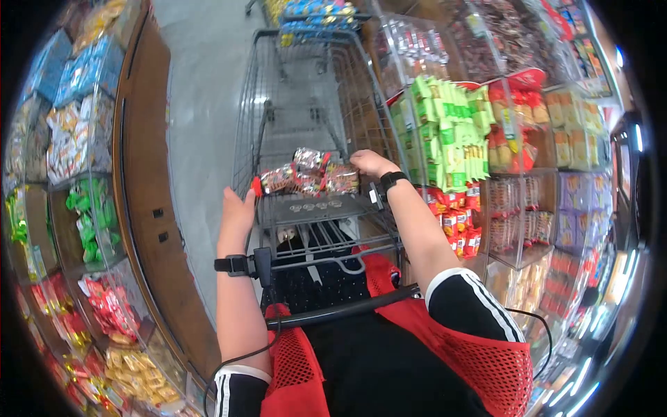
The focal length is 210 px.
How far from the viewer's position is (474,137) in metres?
0.54

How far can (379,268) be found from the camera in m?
0.55

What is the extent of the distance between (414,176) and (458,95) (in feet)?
1.03

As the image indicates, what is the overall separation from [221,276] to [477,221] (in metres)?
0.84

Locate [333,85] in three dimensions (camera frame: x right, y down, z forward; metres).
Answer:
(0.038, -0.823, 1.378)

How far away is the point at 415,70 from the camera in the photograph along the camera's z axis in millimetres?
592

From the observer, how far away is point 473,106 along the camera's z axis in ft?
1.67

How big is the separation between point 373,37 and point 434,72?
0.30 m

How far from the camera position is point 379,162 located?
0.48 meters

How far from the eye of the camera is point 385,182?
44.7cm

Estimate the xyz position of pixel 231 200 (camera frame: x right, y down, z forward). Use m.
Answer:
(-0.195, 0.002, 0.400)

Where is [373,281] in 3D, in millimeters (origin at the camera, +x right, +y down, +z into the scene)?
(114, 205, 498)

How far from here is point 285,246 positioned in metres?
1.23

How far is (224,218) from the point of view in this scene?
37.4cm

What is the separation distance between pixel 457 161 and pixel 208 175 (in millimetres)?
1286

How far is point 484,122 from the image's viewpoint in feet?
1.64

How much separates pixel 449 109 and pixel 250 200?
581 millimetres

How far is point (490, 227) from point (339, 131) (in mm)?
1064
